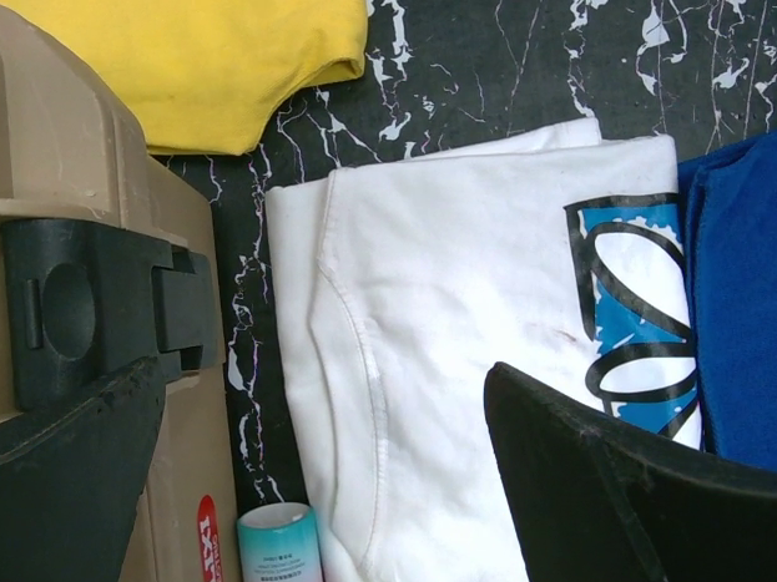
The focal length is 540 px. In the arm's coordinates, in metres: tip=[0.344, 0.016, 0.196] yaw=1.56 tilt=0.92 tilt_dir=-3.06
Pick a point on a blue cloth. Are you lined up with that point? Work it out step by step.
Blue cloth: pixel (775, 192)
Spot straight below the gripper: (361, 344)
Offset right in the picture ≈ 0.221 m
Offset up in the picture ≈ 0.081 m
Picture right, in the arm's axes = (cos(yaw), sin(yaw)) = (cos(1.56), sin(1.56)) = (0.011, 1.000)
Picture up, in the arm's axes = (-sin(yaw), cos(yaw)) = (-1.000, 0.011)
Move = offset right * picture right + offset up * picture up = 0.221 * (0.011, 1.000) + 0.081 * (-1.000, 0.011) = (-0.079, 0.222) m
New position = tip + move = (0.344, 0.016) + (-0.079, 0.222) = (0.265, 0.238) m
Distance to move = sqrt((-0.079)^2 + 0.222^2) = 0.236 m
Lined up (within 0.02 m)? 0.236 >= 0.02, so no
